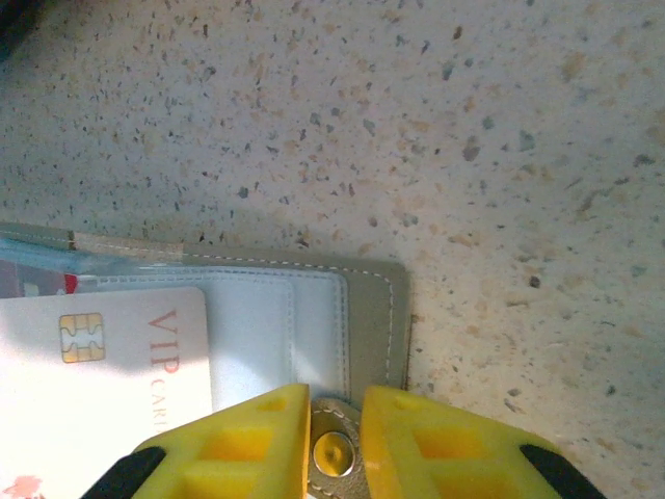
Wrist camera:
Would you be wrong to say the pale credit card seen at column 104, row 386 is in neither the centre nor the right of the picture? No
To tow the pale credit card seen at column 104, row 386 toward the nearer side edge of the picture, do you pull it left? Yes
